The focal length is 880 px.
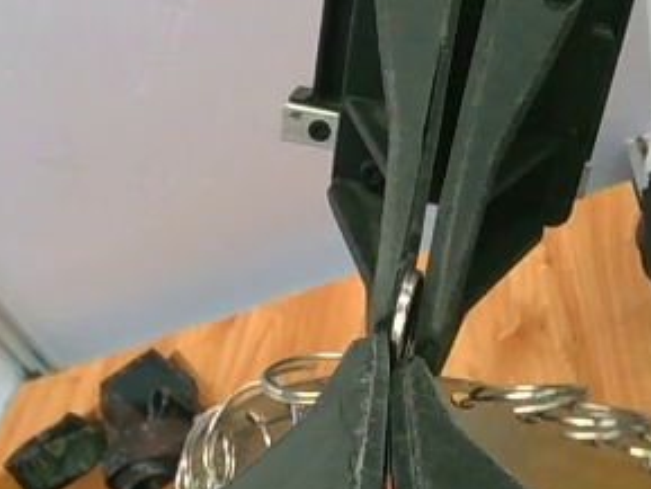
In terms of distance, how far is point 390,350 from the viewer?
5.81 inches

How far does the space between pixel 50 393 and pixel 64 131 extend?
0.293 meters

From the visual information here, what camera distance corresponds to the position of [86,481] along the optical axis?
0.730 metres

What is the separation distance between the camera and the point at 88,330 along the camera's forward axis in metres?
1.041

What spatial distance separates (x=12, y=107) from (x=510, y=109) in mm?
804

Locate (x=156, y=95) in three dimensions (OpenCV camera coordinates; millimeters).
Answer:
(-160, -141, 855)

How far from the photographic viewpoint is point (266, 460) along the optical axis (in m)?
0.094

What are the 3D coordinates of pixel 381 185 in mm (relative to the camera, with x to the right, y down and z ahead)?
(14, -14, 209)

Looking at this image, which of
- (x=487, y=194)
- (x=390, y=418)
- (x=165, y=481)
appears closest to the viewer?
(x=390, y=418)

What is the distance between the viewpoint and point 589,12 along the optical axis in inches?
7.72

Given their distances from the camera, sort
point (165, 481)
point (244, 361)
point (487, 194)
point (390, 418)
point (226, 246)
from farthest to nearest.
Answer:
point (226, 246) → point (244, 361) → point (165, 481) → point (487, 194) → point (390, 418)

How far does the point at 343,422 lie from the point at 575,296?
623 mm

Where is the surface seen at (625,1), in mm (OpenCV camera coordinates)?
(71, -58, 204)

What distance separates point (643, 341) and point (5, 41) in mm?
630

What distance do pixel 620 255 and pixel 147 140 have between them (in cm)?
46.6

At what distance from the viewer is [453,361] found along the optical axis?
0.704m

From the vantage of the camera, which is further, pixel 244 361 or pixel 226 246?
pixel 226 246

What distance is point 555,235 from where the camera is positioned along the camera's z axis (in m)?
0.771

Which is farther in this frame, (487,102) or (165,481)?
(165,481)

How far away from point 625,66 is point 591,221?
0.503ft

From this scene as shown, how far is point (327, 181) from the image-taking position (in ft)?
2.882

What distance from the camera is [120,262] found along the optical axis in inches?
38.42

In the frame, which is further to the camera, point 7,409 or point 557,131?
point 7,409
